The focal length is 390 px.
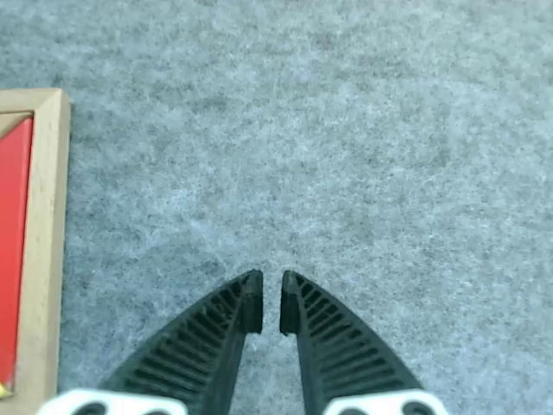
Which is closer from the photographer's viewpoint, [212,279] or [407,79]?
[212,279]

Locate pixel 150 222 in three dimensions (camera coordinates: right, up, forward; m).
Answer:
(-0.051, -0.006, 0.147)

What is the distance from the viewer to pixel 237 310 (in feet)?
0.34

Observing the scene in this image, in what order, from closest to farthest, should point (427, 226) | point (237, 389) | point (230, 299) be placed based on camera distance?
point (230, 299) < point (237, 389) < point (427, 226)

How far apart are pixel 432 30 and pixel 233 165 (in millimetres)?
112

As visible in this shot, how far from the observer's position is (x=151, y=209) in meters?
0.15

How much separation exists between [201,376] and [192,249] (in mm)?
68

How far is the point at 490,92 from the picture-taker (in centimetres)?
17.3

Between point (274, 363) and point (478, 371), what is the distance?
7.4cm

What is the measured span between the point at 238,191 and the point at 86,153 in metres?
0.06

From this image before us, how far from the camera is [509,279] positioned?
15.1 cm

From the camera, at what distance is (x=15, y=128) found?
0.14 metres

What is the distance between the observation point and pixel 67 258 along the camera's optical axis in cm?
14.3

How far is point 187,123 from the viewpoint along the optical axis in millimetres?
159

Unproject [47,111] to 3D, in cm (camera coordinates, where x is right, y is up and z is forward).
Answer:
(-9.1, 3.7, 14.8)

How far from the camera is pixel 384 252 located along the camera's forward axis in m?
0.15

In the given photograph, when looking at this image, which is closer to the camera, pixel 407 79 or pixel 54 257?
pixel 54 257

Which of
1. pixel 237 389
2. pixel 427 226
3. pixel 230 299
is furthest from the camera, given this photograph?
pixel 427 226

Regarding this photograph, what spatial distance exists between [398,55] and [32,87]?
15.6 cm

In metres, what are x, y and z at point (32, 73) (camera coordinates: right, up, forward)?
(-0.105, 0.056, 0.162)

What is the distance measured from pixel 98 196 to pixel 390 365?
0.12 metres

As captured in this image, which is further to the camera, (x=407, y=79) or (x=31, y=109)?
(x=407, y=79)

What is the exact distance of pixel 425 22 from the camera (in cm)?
18.1
